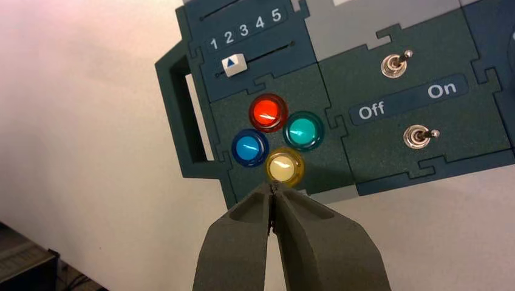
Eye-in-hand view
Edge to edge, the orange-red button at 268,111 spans 3.2 cm.
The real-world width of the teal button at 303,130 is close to 3.0 cm.
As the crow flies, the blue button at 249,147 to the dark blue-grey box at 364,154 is 8.9 cm.
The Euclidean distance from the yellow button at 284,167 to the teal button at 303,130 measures 3.3 cm.
